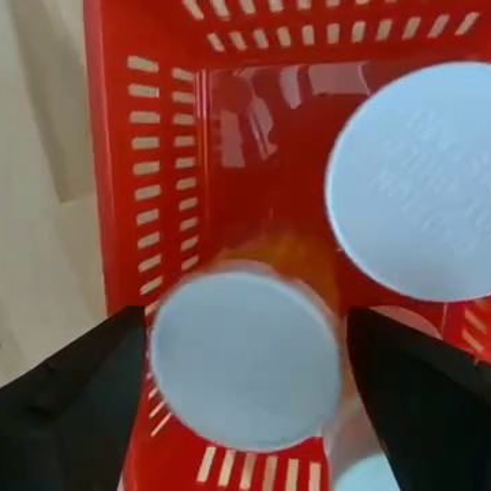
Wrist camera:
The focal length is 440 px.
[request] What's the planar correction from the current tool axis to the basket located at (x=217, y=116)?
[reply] left: 8 mm; up: 44 mm
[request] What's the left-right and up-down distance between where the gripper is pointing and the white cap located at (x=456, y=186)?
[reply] right: 35 mm; up: 38 mm
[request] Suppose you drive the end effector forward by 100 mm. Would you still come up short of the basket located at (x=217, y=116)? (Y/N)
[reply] N
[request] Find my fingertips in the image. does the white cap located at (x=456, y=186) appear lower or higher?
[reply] higher
